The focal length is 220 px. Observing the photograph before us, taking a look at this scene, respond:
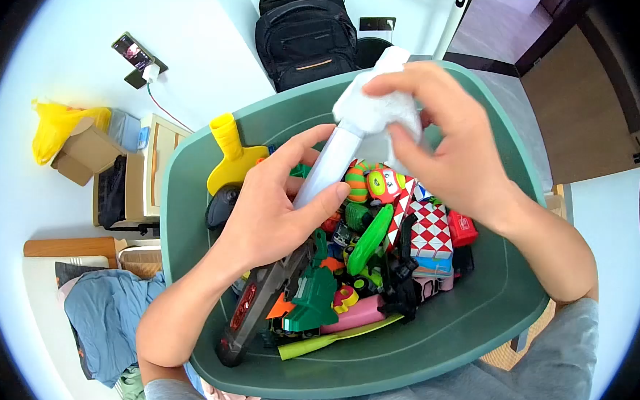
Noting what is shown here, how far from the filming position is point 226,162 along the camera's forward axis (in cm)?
31.7

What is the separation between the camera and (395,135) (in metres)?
0.162

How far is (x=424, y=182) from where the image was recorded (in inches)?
5.98

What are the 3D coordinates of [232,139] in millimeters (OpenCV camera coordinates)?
(-117, -81, 276)

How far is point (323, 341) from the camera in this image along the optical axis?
0.930ft

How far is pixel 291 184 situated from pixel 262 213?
5.8 centimetres

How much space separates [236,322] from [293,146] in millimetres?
208

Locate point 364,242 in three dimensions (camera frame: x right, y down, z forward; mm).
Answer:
(68, 64, 329)

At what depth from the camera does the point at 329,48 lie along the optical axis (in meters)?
0.619

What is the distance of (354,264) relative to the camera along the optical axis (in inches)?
12.80

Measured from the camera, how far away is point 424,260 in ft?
1.200

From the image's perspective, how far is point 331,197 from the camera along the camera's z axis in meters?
0.176

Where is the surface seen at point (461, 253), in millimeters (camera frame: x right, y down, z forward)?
(277, 103, 366)

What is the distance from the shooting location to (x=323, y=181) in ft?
0.619

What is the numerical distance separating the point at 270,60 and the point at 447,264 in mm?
777

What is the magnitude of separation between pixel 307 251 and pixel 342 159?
0.085 meters
